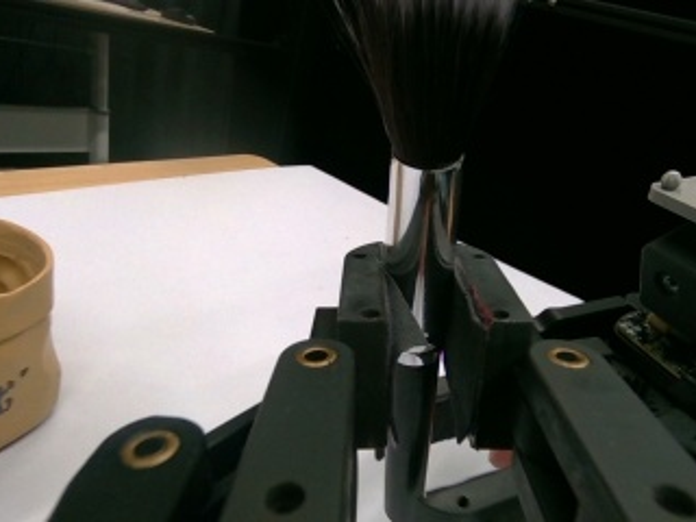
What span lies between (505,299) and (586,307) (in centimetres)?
12.3

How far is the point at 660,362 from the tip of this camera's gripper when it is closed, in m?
0.099

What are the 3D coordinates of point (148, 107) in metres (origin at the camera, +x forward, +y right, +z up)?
(1.922, -0.796, 0.615)

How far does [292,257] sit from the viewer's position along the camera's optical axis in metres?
0.404

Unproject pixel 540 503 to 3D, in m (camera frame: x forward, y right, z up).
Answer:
(0.067, 0.028, -0.035)

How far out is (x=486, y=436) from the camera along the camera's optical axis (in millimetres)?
82

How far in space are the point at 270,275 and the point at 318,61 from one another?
4.038ft

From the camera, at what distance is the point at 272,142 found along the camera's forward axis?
4.945 ft

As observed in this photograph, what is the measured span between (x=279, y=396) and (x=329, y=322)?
0.090 ft

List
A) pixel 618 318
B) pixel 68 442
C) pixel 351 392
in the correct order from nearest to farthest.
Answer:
pixel 351 392 < pixel 618 318 < pixel 68 442

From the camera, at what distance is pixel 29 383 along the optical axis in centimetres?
19.1

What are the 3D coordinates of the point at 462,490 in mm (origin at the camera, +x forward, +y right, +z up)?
(120, 30, -59)

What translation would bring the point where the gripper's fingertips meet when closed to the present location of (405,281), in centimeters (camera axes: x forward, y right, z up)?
(-2.0, -0.3, 0.4)

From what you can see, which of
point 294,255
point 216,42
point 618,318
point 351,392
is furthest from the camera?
point 216,42

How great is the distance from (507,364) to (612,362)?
11.3 centimetres

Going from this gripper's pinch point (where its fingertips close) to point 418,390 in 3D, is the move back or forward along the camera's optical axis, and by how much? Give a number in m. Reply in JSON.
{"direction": "back", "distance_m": 0.027}

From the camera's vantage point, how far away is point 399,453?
0.094 m

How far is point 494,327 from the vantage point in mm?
75

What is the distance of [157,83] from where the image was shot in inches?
75.04

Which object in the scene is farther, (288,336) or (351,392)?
(288,336)

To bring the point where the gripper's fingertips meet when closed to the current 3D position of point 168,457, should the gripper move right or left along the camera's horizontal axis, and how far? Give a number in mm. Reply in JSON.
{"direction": "left", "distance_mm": 35}

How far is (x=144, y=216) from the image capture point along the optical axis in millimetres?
404

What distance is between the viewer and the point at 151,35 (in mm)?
1177

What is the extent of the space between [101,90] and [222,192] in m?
1.367

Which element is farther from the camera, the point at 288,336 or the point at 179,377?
the point at 288,336

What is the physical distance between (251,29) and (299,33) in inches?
5.38
